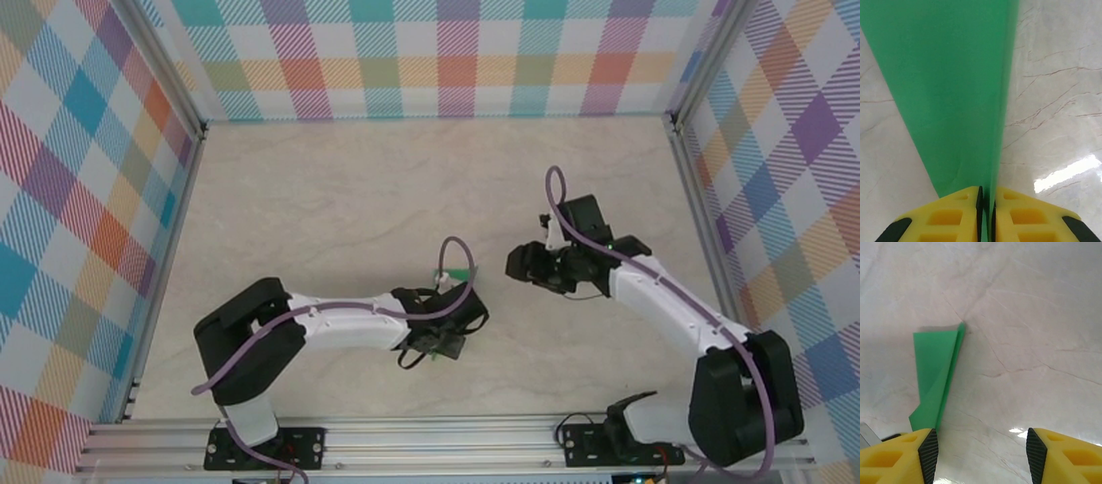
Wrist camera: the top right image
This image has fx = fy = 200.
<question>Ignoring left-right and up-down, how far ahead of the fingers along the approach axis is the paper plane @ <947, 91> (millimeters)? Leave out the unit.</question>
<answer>24</answer>
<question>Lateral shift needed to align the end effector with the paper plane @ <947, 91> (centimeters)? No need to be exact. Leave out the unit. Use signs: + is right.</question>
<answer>-2</answer>
